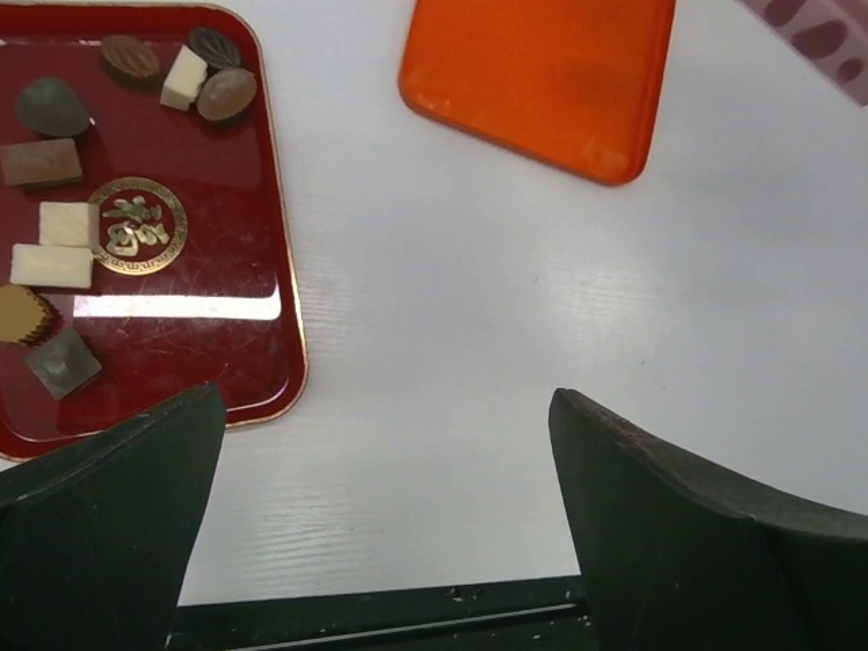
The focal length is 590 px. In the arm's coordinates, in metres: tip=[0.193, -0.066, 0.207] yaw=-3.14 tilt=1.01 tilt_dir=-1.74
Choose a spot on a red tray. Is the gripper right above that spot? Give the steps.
Red tray: pixel (190, 217)
Where the gripper would land: (311, 393)
Error right in the picture ~ -0.071 m
Error up in the picture ~ 0.099 m
Picture right, in the arm's axes = (cos(yaw), sin(yaw)) = (cos(-3.14), sin(-3.14)) = (-1.000, -0.002)
Picture up, in the arm's axes = (-sin(yaw), cos(yaw)) = (0.002, -1.000)
Move = error right * picture right + error up * picture up = -0.071 * (-1.000, -0.002) + 0.099 * (0.002, -1.000) = (0.071, -0.099) m
New position = tip + move = (0.193, -0.066) + (0.071, -0.099) = (0.264, -0.165) m
Distance to move = sqrt(0.071**2 + (-0.099)**2) = 0.122 m
Lined up (within 0.02 m)? 0.122 >= 0.02, so no
